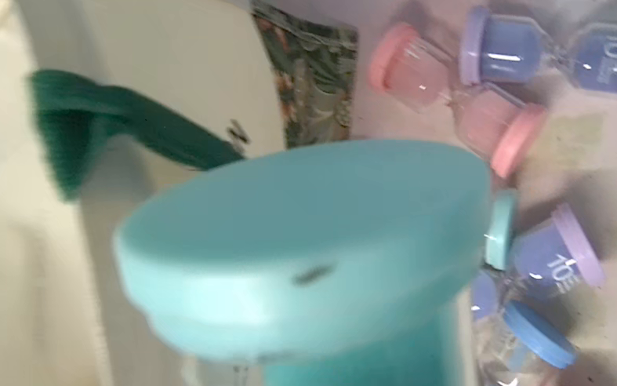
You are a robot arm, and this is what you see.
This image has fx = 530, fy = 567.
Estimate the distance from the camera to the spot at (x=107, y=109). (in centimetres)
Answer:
16.9 cm
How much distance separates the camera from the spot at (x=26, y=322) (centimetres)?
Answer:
33.8 cm
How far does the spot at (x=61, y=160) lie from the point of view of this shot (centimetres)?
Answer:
16.0 cm
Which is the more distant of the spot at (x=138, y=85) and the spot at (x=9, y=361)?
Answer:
the spot at (x=9, y=361)
